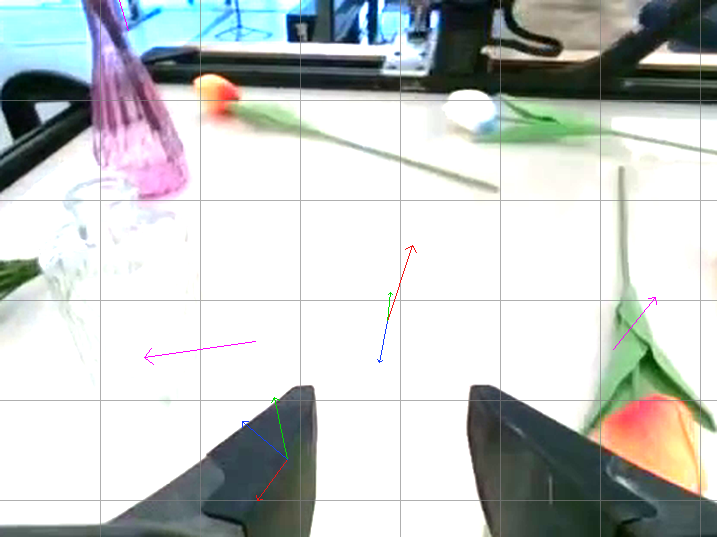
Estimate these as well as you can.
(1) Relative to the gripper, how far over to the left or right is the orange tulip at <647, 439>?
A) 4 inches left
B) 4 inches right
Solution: B) 4 inches right
